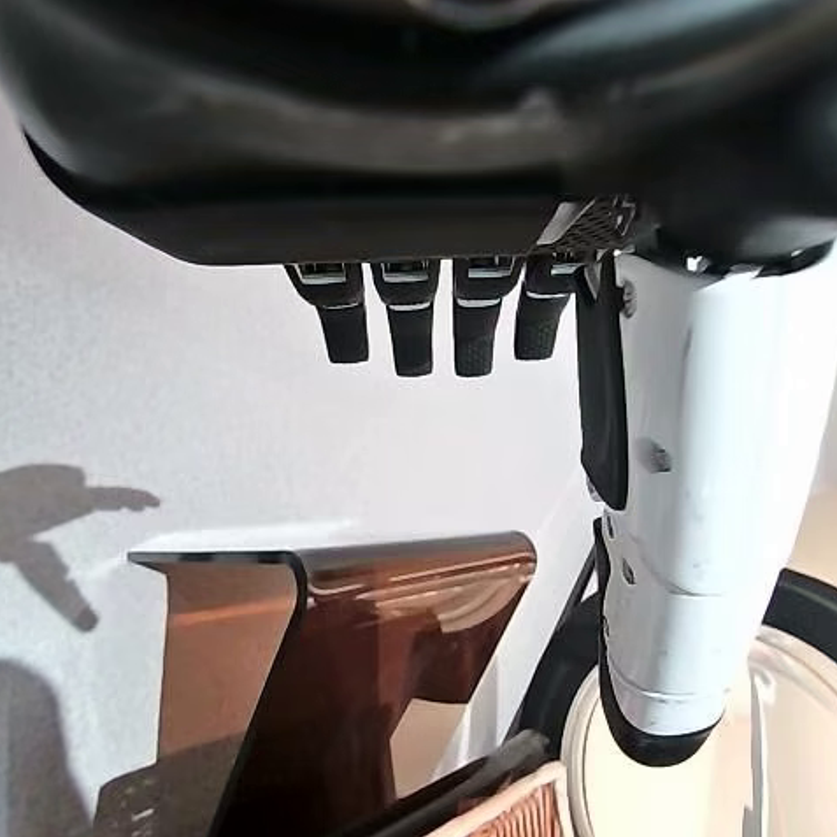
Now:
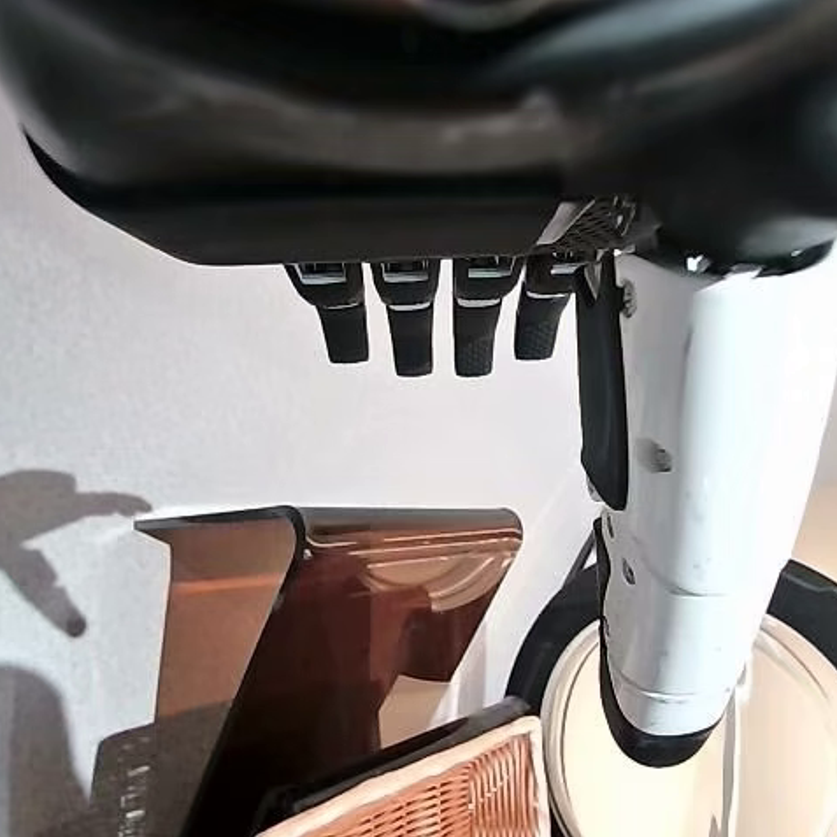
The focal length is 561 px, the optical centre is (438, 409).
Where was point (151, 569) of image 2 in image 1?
[148, 602]
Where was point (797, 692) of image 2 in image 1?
[831, 722]
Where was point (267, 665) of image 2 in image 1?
[271, 717]
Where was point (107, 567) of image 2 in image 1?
[100, 603]
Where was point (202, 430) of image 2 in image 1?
[197, 451]
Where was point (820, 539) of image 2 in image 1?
[836, 541]
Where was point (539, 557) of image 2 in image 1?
[547, 563]
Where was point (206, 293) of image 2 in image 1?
[196, 306]
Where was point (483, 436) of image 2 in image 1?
[486, 441]
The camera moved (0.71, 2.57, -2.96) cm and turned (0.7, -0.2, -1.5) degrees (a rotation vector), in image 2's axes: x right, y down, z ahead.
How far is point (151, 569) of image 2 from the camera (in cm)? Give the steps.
Match in image 1: (148, 602)
Lens distortion: small
With the camera's turn undone = (148, 602) rotated by (-0.7, 0.2, 1.5) degrees = (144, 602)
Shift in y = 602 − 569 = 33 px
Pixels from centre = 602 − 409 = 193 px
Depth = (focal length × move down − pixels from centre × move ahead) ÷ shift = (561 × 2.57 − 193 × (-2.96)) ÷ 33 = (1441.77 − (-571.28)) ÷ 33 = 2013.05 ÷ 33 = 61.0 cm
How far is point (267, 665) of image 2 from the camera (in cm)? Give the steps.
Match in image 1: (271, 717)
Lens distortion: small
With the camera's turn undone = (271, 717) rotated by (-0.7, 0.2, 1.5) degrees = (264, 721)
Shift in y = 721 − 665 = 56 px
Pixels from centre = 721 − 409 = 312 px
Depth = (focal length × move down − pixels from centre × move ahead) ÷ shift = (561 × 2.57 − 312 × (-2.96)) ÷ 56 = (1441.77 − (-923.52)) ÷ 56 = 2365.29 ÷ 56 = 42.2 cm
